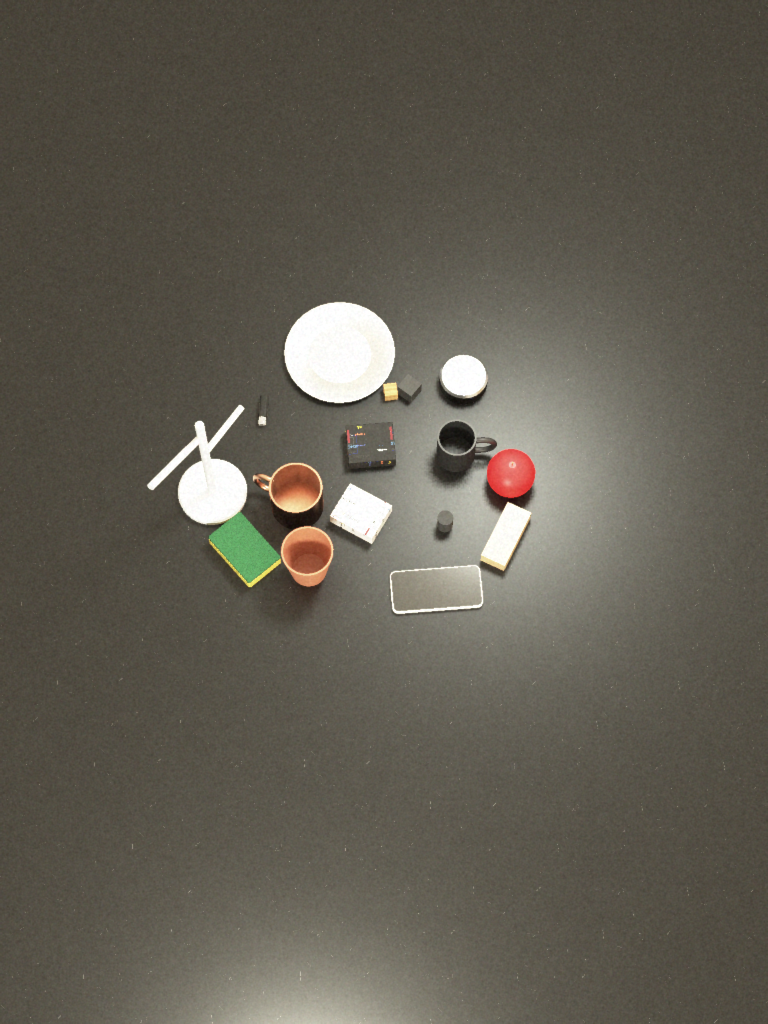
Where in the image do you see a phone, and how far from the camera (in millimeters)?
[436, 589], 3677 millimeters

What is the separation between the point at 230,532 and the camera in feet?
12.110

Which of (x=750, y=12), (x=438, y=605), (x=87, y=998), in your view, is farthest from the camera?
(x=750, y=12)

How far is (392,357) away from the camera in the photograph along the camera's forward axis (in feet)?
12.541

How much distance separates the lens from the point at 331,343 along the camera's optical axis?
12.609ft

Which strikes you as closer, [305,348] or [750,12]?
[305,348]

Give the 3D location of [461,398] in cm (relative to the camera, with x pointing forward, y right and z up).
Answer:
(377.8, 13.5, 19.8)

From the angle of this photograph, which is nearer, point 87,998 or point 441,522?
point 87,998

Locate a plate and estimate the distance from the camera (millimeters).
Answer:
(339, 352), 3837 millimeters

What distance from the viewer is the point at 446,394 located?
379.3 centimetres

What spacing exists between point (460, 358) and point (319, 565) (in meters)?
0.448

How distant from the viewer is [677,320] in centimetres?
386.5

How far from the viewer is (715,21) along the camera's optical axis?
13.404 feet

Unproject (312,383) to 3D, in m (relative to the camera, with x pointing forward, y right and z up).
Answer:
(3.808, -0.126, 0.226)

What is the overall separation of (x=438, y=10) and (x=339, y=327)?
0.689 metres

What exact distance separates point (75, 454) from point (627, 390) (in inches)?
38.42

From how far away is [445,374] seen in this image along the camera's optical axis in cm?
378.8

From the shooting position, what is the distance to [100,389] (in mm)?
3815

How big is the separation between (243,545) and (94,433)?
0.346 m
